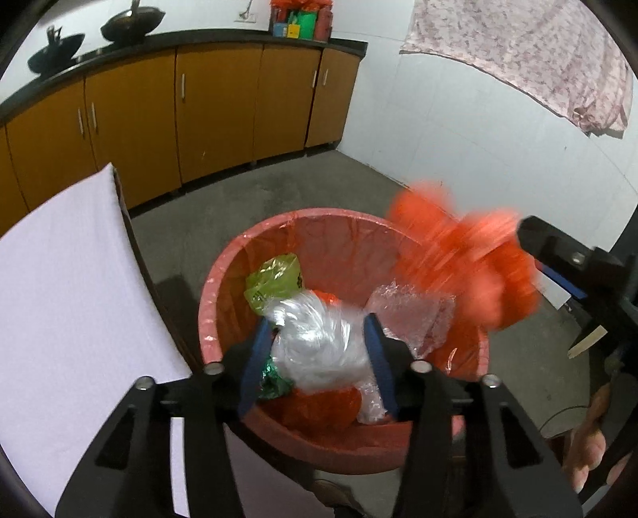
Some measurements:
Query: From the viewpoint of this shot, is point (x=211, y=395) under 3 cm away? (Y/N)
Result: N
Query: Estimate the camera's range to point (x=146, y=275).
Result: 19.4 cm
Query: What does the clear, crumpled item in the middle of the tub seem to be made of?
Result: It seems to be made of thin, see-through plastic.
Query: The white wall at (x=459, y=132) — depth?
Result: 104.7 cm
Query: Give me the depth of the red bin at (x=307, y=227).
Result: 28.4 cm
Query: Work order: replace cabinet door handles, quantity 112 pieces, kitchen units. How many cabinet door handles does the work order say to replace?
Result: The work order says to replace 112 pieces.
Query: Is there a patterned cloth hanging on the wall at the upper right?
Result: Yes, there is.
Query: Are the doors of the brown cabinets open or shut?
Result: Shut
